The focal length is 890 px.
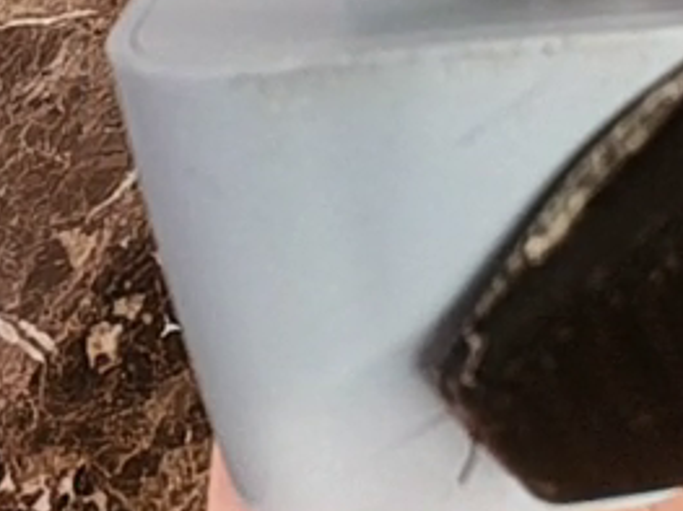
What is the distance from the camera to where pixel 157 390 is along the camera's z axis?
0.278 meters

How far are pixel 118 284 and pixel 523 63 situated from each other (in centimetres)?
25.9

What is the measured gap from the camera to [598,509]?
71 millimetres

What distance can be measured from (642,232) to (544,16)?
14 millimetres

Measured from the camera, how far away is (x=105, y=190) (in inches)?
11.97

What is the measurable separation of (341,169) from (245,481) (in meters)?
0.030

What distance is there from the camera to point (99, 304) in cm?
28.9

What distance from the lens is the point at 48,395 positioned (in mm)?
277

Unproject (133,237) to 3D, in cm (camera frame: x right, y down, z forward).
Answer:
(-7.1, -0.5, 29.8)

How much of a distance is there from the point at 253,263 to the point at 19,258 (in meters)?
0.261

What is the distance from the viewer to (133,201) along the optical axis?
30.3 centimetres

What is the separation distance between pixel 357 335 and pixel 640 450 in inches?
0.79

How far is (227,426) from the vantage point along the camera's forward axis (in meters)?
0.066

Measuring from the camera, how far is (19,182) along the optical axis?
12.00 inches

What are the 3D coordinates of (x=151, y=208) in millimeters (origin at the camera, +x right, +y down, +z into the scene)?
(-12, -3, 57)

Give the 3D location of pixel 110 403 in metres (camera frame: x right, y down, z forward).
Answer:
(-0.074, 0.047, 0.276)

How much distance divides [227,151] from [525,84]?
0.69 inches

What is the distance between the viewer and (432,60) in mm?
48
